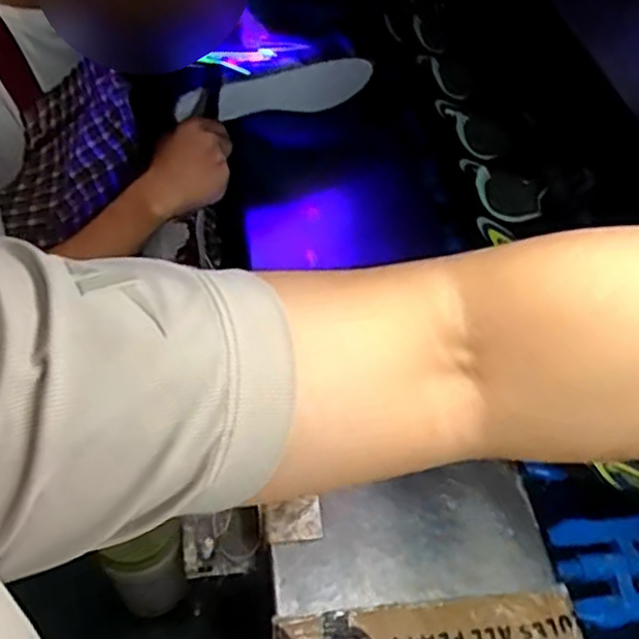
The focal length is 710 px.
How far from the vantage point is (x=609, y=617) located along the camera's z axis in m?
0.625

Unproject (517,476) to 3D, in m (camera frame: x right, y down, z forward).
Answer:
(0.183, 0.145, 0.655)

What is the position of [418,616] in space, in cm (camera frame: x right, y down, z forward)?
(7.9, 23.6, 57.3)

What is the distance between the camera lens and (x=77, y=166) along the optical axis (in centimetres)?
81.4

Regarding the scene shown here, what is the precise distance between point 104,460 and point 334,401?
7.4 centimetres

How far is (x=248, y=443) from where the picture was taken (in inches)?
8.75

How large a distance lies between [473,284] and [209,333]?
0.348ft

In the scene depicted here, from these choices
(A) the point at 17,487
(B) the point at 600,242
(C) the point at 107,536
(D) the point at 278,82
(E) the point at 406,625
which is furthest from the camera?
(D) the point at 278,82

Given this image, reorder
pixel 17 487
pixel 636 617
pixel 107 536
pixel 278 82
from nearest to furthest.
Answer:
pixel 17 487 → pixel 107 536 → pixel 636 617 → pixel 278 82

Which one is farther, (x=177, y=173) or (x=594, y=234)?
(x=177, y=173)

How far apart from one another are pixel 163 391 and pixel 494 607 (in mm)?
470

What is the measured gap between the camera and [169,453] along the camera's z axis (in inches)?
8.33

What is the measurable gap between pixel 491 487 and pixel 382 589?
0.447 feet

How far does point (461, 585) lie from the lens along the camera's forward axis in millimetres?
592

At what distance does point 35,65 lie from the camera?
72.8 centimetres

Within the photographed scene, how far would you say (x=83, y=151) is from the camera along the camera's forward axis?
2.631 ft

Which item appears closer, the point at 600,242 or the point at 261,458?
the point at 261,458

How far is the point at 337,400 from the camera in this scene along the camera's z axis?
237mm

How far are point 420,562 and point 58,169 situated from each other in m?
0.573

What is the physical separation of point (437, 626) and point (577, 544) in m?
0.178

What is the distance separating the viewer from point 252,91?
81.6cm

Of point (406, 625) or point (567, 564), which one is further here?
point (567, 564)

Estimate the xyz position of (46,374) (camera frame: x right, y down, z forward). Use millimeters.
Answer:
(-73, 14, 194)
